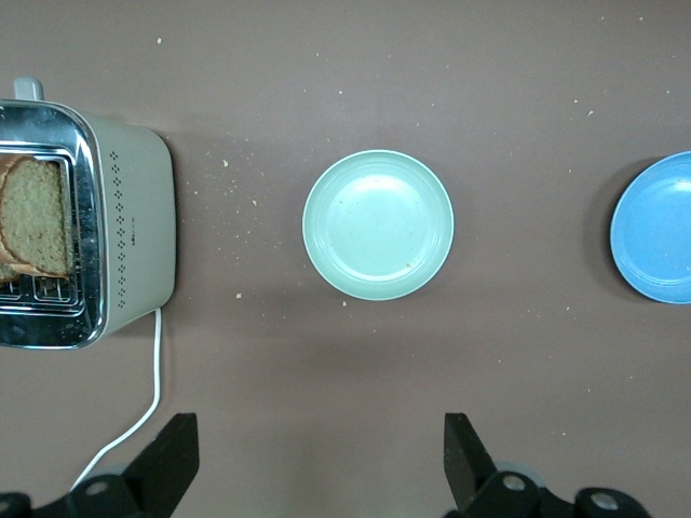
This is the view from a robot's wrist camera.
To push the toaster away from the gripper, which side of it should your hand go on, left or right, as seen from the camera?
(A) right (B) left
A
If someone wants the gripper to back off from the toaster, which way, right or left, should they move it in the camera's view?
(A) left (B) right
B
